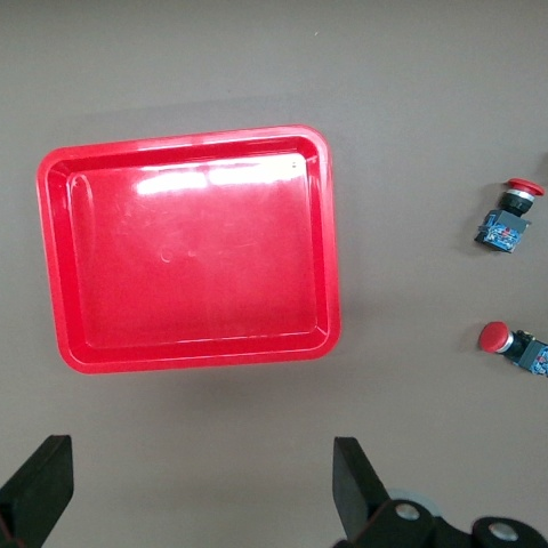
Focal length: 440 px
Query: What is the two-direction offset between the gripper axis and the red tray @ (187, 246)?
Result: 1.7 inches left; 2.7 inches up
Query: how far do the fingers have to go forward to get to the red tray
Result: roughly 14.7 inches
